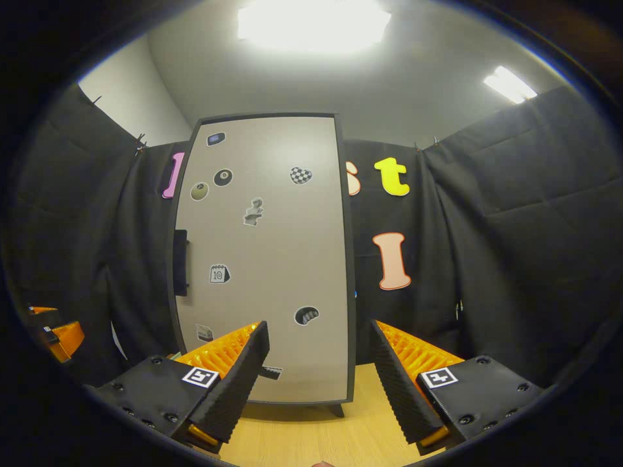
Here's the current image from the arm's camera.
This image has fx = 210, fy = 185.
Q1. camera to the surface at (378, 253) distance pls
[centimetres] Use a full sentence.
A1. Measured from the camera, the surface at (378, 253) is 106.2 cm away.

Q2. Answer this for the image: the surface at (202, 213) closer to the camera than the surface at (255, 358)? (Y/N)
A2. N

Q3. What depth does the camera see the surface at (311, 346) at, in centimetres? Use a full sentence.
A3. The scene depth at the surface at (311, 346) is 35.3 cm.

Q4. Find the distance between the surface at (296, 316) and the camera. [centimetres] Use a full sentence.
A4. The distance from the camera to the surface at (296, 316) comes out to 36.3 cm.

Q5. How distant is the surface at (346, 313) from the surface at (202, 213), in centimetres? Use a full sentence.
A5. Taking depth into account, the surface at (202, 213) and the surface at (346, 313) are 37.1 cm apart.

